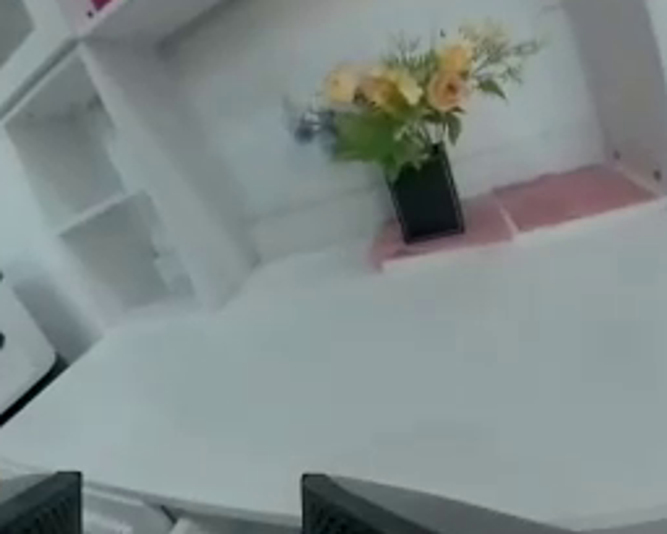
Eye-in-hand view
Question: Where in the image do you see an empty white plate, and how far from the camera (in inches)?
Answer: Not visible

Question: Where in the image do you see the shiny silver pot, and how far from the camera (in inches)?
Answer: Can't see any shiny silver pot

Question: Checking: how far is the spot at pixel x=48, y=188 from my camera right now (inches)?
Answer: 24.9 inches

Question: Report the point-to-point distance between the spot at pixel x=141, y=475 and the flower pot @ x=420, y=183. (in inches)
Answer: 19.8 inches

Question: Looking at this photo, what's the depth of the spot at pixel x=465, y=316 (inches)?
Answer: 17.1 inches

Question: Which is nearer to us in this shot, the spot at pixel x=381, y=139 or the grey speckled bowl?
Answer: Not in view

